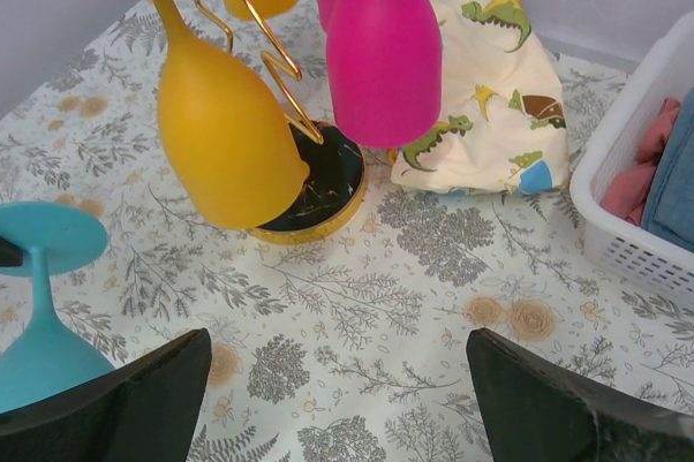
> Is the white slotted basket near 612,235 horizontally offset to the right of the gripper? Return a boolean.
True
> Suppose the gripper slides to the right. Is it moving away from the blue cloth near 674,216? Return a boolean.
False
